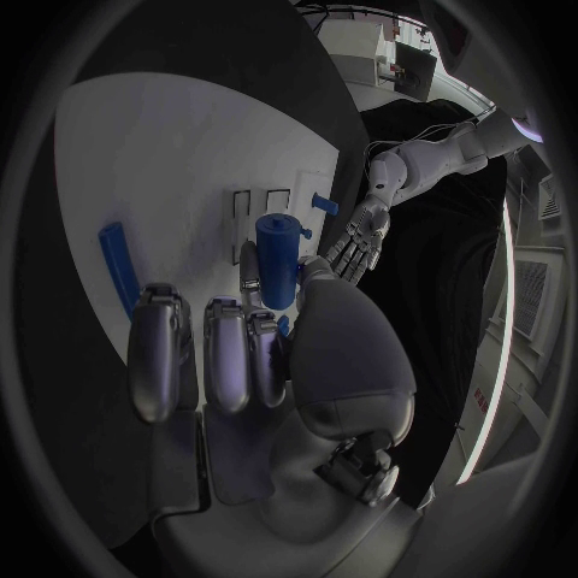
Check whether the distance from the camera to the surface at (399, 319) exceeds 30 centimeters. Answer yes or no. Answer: Yes
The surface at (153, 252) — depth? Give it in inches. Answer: Approx. 3 inches
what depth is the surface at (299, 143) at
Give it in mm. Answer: Approx. 173 millimeters
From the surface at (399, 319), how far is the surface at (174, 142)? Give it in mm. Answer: Approx. 848 millimeters
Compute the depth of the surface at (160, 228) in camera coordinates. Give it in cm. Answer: Approx. 8 centimeters
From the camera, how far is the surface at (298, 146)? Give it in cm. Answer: Approx. 17 centimeters
